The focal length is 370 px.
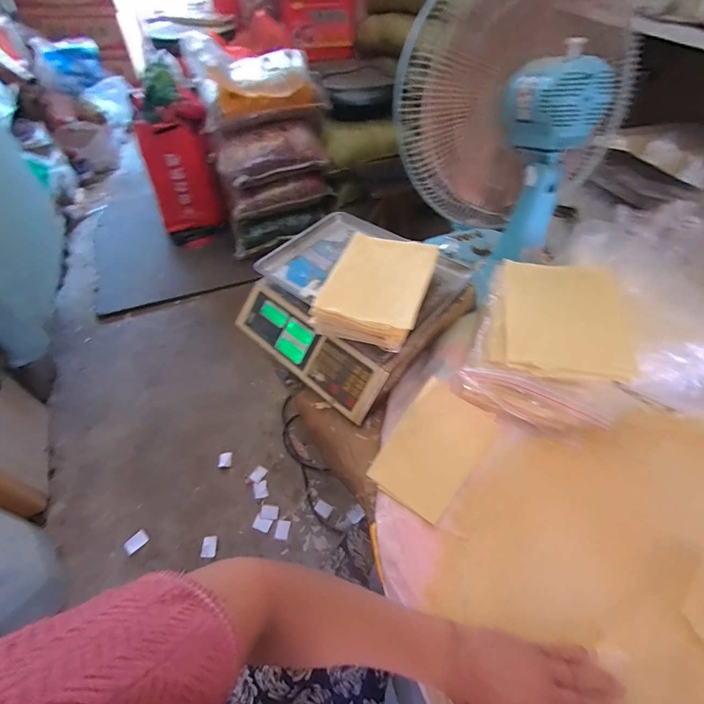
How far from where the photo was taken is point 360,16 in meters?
1.85

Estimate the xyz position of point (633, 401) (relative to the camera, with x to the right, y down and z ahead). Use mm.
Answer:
(419, 74, 548)

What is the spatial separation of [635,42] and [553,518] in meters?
0.81

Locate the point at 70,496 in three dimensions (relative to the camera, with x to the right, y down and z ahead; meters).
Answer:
(-0.742, 0.381, 0.967)

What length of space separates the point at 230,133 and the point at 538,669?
1.60 metres

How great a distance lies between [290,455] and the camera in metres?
1.04

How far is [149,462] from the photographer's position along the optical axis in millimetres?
1027

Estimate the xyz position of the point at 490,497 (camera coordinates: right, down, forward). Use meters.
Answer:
(0.170, 0.178, 0.450)

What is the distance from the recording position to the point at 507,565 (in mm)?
396

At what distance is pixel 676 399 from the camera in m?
0.56

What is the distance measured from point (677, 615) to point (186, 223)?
1837 mm

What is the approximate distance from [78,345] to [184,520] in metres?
0.80

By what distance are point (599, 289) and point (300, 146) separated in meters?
1.35

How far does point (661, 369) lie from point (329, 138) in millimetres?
1483

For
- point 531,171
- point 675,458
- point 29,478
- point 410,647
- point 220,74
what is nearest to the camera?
point 410,647

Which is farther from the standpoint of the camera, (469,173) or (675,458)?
(469,173)

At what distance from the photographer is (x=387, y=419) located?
556 mm

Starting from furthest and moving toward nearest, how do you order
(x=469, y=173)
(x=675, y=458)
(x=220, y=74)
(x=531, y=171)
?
(x=220, y=74)
(x=469, y=173)
(x=531, y=171)
(x=675, y=458)

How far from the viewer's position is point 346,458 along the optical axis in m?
0.57

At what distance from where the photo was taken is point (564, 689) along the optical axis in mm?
312

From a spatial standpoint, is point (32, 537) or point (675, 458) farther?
point (32, 537)

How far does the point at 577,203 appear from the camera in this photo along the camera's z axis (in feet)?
2.66

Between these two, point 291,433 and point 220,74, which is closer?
point 291,433
